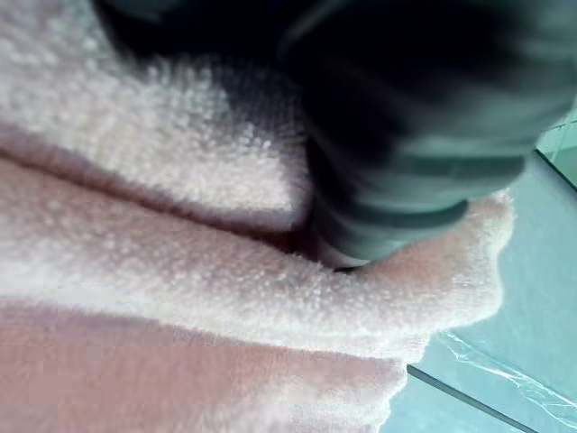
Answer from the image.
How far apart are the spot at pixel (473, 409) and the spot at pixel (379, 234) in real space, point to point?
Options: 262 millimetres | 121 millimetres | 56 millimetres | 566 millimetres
262 millimetres
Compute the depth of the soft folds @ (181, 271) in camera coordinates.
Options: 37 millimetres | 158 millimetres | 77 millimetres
77 millimetres
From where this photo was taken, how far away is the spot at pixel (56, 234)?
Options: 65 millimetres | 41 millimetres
65 millimetres
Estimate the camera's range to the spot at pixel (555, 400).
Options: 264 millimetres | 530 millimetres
264 millimetres
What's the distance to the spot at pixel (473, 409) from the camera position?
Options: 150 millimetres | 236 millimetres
236 millimetres
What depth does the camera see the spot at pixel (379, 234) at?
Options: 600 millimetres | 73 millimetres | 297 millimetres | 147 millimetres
73 millimetres
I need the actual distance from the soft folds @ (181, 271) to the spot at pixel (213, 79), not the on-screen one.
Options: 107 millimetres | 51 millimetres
51 millimetres
